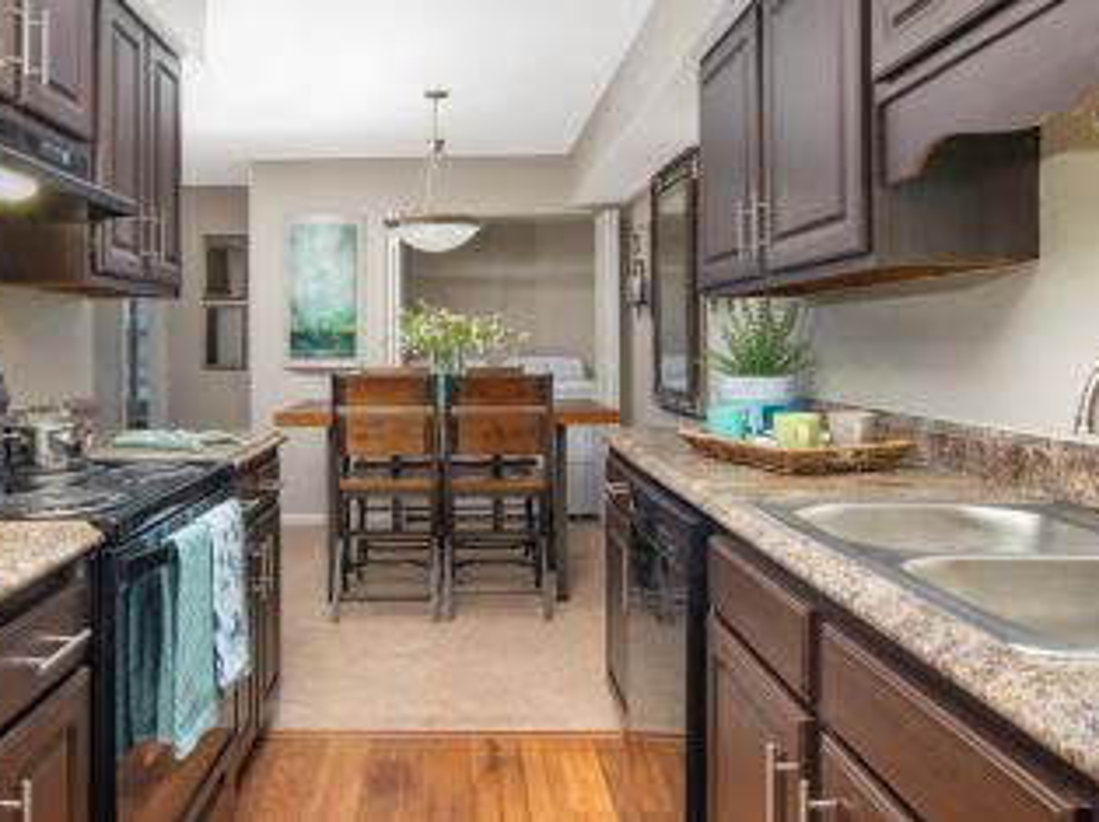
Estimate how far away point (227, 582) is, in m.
2.189
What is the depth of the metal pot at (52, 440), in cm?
226.4
